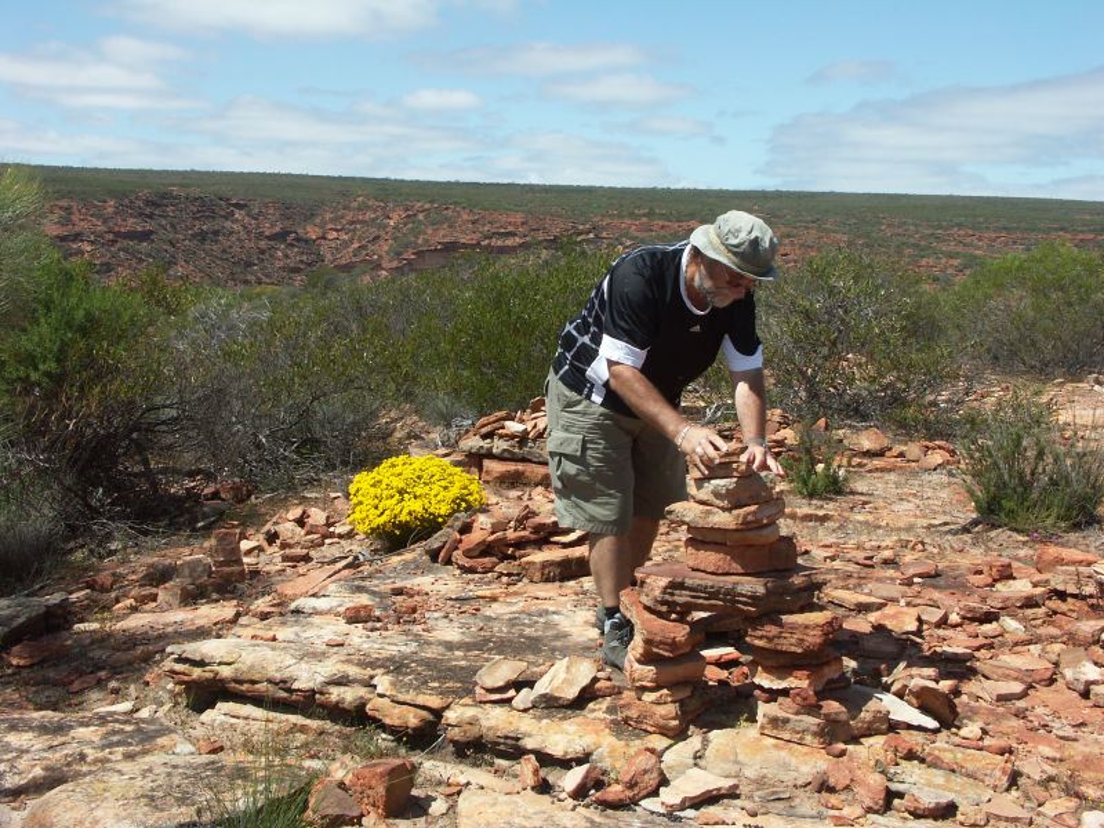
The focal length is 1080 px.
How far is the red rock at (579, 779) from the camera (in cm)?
360.9
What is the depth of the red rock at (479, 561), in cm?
630.5
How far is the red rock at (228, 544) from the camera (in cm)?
714.5
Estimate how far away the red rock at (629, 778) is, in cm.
354.1
